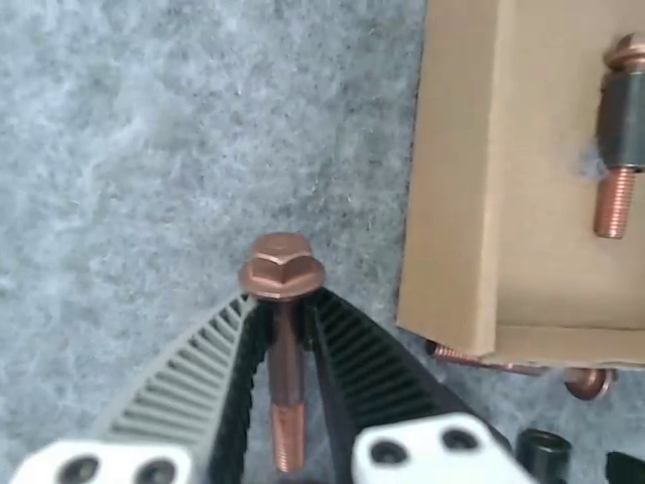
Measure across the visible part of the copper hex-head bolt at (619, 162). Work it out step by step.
Actual size: about 7.8 cm
Opposite edges: (617, 238), (624, 38)
Apparent size = sqrt((624 - 617)^2 + (238 - 38)^2) = 200 px
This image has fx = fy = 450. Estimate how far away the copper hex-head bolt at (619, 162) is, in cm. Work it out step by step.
Depth = focal length * actual size / apparent size = 450 * 7.8 / 200 = 17.6 cm
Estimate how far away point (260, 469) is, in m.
0.14
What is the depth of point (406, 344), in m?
0.16
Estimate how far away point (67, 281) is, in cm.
12.8
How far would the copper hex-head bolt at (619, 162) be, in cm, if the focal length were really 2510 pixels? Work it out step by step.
Depth = focal length * actual size / apparent size = 2510 * 7.8 / 200 = 97.9 cm
